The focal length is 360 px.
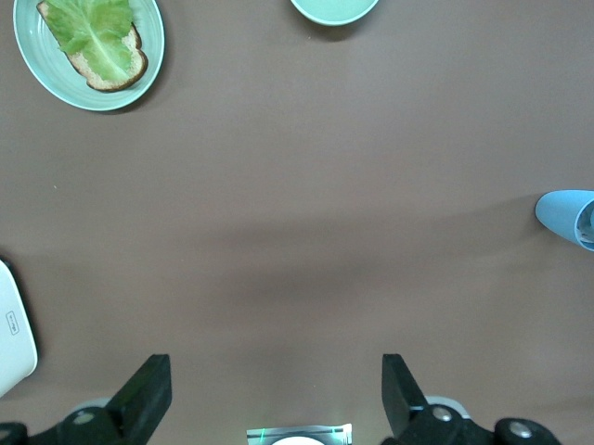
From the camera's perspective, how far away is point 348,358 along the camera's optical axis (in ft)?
2.050

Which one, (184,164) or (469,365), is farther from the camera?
(469,365)

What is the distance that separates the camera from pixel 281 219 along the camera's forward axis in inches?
22.21

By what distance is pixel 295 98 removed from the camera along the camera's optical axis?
0.520 m

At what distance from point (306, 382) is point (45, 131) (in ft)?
1.914

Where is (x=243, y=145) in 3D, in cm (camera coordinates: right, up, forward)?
(-8.4, 12.2, 53.6)

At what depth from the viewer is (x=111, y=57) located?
0.486 metres

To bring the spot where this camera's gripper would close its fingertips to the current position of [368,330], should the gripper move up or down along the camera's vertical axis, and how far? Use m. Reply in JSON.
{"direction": "down", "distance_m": 0.115}

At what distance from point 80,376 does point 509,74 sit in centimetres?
85.5

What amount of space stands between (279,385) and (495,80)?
60.0 centimetres

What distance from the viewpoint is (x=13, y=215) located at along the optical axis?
1.847 feet

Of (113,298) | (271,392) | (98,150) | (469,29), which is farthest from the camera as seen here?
(271,392)

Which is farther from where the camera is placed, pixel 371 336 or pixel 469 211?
pixel 371 336

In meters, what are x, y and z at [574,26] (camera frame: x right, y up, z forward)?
(0.379, 0.277, 0.496)

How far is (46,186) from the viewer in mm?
552

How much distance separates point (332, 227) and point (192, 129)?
258 mm

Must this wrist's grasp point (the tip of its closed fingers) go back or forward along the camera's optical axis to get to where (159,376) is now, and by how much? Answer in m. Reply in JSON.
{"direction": "back", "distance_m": 0.025}

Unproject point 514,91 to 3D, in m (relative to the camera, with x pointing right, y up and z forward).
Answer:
(0.311, 0.196, 0.517)

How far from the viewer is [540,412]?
652mm

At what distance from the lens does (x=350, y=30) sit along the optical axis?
497mm

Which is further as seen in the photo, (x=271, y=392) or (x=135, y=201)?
(x=271, y=392)

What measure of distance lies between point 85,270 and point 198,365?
0.248 meters

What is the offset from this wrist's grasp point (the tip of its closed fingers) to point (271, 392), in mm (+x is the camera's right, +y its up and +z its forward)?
(-41, -236, 478)

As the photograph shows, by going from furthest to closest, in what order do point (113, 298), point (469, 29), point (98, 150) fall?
1. point (113, 298)
2. point (98, 150)
3. point (469, 29)

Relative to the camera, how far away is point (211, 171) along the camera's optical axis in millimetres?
546

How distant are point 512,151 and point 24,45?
714mm

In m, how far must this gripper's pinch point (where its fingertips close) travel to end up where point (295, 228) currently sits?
0.408
